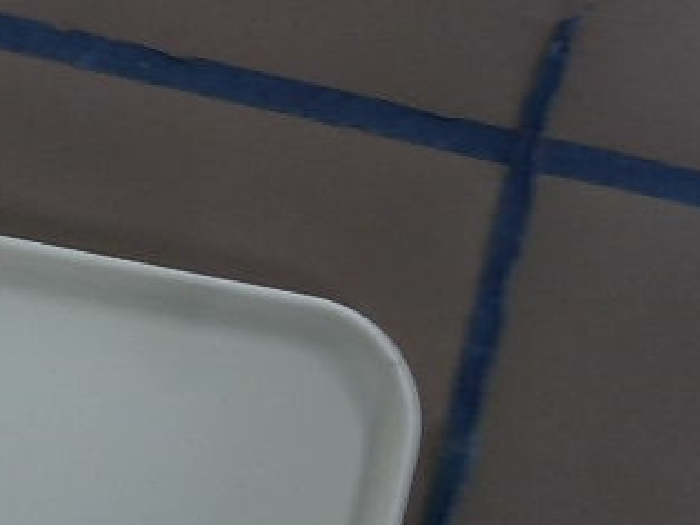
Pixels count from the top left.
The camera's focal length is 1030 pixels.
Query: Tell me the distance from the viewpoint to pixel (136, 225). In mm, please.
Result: Roughly 278 millimeters
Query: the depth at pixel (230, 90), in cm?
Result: Roughly 28.4 centimeters
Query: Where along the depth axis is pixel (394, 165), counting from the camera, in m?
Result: Roughly 0.288 meters
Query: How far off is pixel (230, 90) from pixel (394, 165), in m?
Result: Roughly 0.050 meters
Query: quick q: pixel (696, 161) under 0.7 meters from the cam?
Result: Yes
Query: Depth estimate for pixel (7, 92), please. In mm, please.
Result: Roughly 277 millimeters
